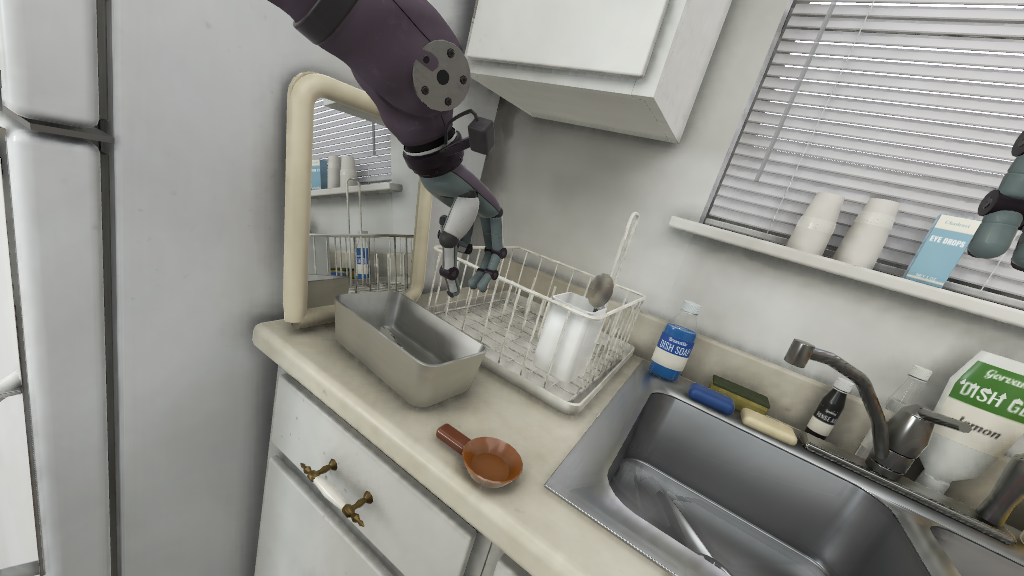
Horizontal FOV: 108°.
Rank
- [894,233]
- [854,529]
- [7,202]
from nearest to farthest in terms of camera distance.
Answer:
[7,202] < [854,529] < [894,233]

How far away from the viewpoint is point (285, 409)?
58.1 cm

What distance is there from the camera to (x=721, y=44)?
744mm

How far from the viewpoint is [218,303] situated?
0.535 meters

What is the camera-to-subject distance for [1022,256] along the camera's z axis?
0.191 metres

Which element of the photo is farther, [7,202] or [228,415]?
[228,415]

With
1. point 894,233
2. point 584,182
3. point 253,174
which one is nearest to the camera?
point 253,174

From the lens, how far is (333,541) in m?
0.550

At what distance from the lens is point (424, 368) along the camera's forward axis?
44.7cm

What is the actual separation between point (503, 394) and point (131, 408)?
0.493 meters

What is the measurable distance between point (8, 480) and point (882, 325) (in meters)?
1.492

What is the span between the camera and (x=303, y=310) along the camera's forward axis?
56.2 centimetres

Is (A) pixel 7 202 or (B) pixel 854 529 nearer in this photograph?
(A) pixel 7 202

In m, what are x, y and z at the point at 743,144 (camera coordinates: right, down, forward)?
(0.468, -0.290, 0.758)

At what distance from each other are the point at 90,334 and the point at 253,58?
1.244 feet

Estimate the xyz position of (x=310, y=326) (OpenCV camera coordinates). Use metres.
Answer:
(-0.321, 0.061, 0.596)

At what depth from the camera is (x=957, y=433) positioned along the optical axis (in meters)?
0.585

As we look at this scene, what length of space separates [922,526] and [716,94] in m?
0.777

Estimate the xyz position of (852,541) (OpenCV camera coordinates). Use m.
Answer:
(0.529, 0.394, 0.582)

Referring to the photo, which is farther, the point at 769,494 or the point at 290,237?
the point at 769,494

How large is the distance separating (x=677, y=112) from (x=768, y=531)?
0.763 meters

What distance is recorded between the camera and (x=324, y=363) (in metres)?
0.513

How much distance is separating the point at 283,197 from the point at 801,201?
35.91 inches
